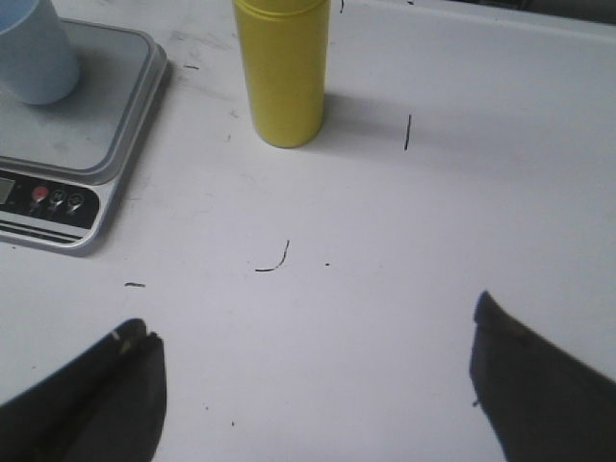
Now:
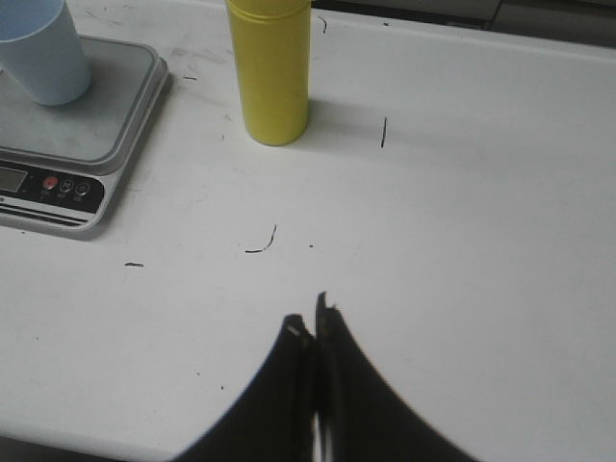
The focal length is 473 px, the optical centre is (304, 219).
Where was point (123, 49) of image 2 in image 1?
[117, 37]
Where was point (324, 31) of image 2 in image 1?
[341, 10]
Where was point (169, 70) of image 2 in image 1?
[168, 58]
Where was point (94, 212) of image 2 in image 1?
[89, 227]
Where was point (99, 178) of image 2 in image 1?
[94, 188]
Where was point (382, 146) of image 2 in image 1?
[406, 149]
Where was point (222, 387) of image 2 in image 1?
[233, 423]
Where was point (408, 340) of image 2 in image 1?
[434, 373]
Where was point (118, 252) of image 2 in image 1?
[117, 270]
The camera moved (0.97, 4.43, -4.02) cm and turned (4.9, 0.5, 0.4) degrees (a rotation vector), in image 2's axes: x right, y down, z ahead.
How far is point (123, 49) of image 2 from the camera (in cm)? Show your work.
Match in image 1: (117, 37)
Lens distortion: small
With the camera's turn undone = (117, 37) rotated by (-4.9, -0.5, -0.4) degrees = (116, 83)
Shift in y = 83 - 49 = 34 px
Pixels from centre = 83 - 219 = -136 px
Depth = (focal length * move down - pixels from centre * move ahead) / shift = (473 * 4.43 - (-136) * (-4.02)) / 34 = (2095.39 - 546.72) / 34 = 1548.67 / 34 = 45.5 cm
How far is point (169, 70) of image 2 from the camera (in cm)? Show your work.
Match in image 1: (168, 58)
Lens distortion: small
With the camera's turn undone = (168, 58) rotated by (-4.9, -0.5, -0.4) degrees = (166, 103)
Shift in y = 103 - 70 = 33 px
Pixels from centre = 103 - 219 = -116 px
Depth = (focal length * move down - pixels from centre * move ahead) / shift = (473 * 4.43 - (-116) * (-4.02)) / 33 = (2095.39 - 466.32) / 33 = 1629.07 / 33 = 49.4 cm
